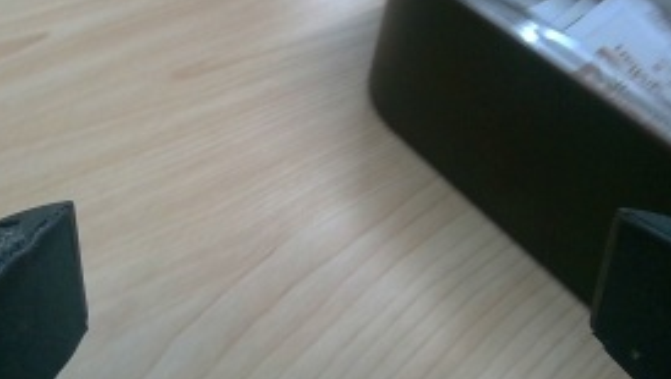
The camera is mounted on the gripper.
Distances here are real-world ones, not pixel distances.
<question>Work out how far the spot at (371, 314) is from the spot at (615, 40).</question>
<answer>Approximately 5.3in</answer>
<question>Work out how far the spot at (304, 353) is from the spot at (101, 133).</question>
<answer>Approximately 4.4in</answer>
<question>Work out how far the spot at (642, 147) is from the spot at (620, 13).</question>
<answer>Approximately 3.6in</answer>
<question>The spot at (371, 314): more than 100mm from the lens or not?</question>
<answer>Yep</answer>
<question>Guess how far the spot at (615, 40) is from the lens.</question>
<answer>Approximately 7.9in</answer>
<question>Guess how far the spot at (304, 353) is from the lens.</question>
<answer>Approximately 6.0in</answer>
